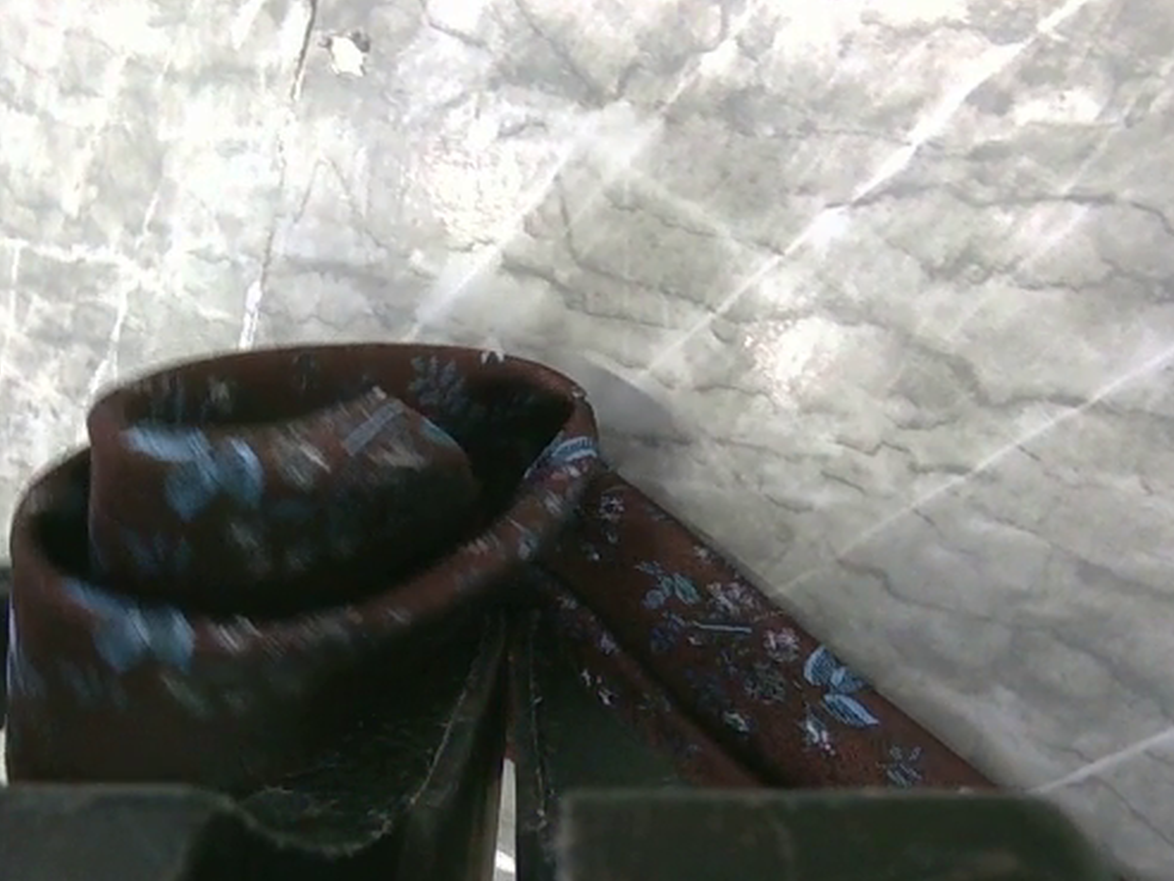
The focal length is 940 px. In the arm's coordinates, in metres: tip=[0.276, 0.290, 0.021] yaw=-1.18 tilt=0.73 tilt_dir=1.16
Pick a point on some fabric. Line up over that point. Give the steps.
Fabric: pixel (273, 528)
Where the gripper would land: (535, 615)
Error right in the picture: about -0.005 m
Error up in the picture: about 0.030 m
Picture right, in the arm's axes = (cos(yaw), sin(yaw)) = (cos(-1.18), sin(-1.18)) = (0.381, -0.925)
Picture up, in the arm's axes = (-sin(yaw), cos(yaw)) = (0.925, 0.381)
Move = error right * picture right + error up * picture up = -0.005 * (0.381, -0.925) + 0.030 * (0.925, 0.381) = (0.026, 0.016) m
Target = tip + move = (0.276, 0.290) + (0.026, 0.016) = (0.302, 0.306) m
Length of the move = sqrt(0.026^2 + 0.016^2) = 0.031 m
Lined up to begin with (within 0.02 m)? 0.031 >= 0.02, so no
